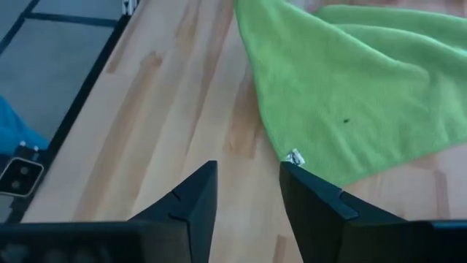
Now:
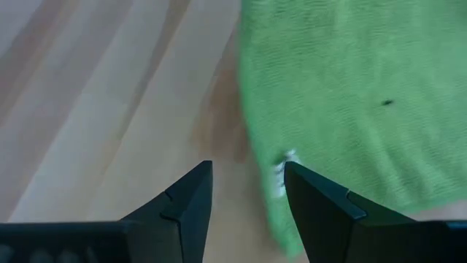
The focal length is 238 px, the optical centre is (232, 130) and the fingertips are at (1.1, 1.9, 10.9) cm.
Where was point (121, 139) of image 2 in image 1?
[189, 151]
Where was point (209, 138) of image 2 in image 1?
[234, 144]
